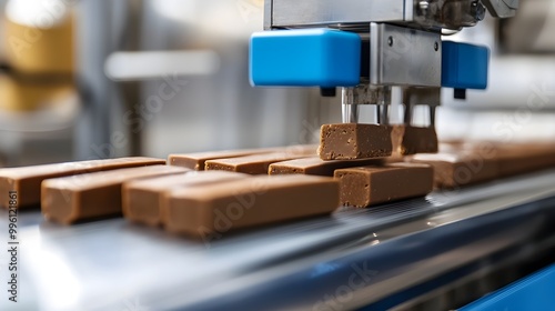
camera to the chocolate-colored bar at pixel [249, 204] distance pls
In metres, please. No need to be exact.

0.57

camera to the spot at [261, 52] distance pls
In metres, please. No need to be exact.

0.64

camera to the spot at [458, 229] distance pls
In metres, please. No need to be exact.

0.67

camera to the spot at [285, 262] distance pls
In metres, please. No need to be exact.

0.55

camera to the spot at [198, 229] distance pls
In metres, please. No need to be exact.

0.55

